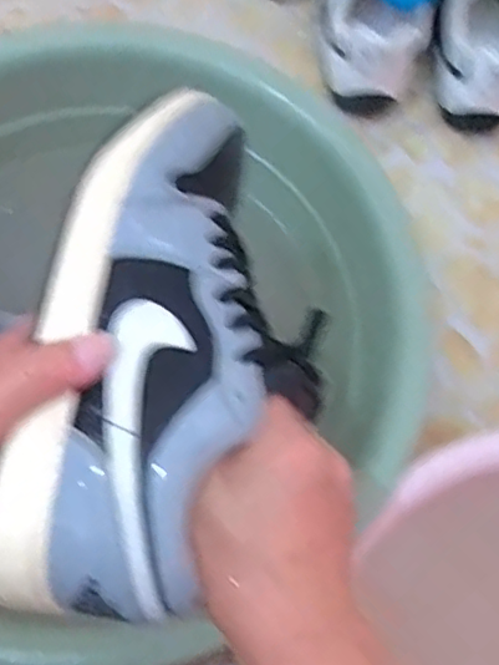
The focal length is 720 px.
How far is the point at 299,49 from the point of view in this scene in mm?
740

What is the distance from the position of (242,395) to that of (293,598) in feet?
0.27

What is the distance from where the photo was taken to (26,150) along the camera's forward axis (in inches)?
22.97

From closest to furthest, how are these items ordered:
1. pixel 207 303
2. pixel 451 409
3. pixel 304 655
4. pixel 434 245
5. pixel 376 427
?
1. pixel 304 655
2. pixel 207 303
3. pixel 376 427
4. pixel 451 409
5. pixel 434 245

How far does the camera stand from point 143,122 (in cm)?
34.6

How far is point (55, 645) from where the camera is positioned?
1.423ft

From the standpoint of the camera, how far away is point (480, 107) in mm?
683

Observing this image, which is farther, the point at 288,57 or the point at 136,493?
the point at 288,57

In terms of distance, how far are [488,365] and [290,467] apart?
0.40 metres

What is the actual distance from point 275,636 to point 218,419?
0.09 meters

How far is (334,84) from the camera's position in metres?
0.70

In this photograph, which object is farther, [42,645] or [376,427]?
[376,427]

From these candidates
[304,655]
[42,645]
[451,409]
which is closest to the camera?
[304,655]

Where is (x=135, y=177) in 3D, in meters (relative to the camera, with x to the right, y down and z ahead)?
(-0.052, -0.070, 0.329)

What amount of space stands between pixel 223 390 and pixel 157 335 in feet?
0.12

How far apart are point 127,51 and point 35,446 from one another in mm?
373

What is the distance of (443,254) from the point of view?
2.232ft

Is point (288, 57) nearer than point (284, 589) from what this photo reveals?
No

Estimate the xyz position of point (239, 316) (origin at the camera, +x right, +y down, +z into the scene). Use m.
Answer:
(-0.005, -0.007, 0.322)

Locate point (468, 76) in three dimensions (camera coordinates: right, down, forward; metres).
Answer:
(0.197, -0.230, 0.671)

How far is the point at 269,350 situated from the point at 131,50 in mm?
340

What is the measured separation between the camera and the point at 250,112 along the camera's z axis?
531 mm

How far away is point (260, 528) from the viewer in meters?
0.28
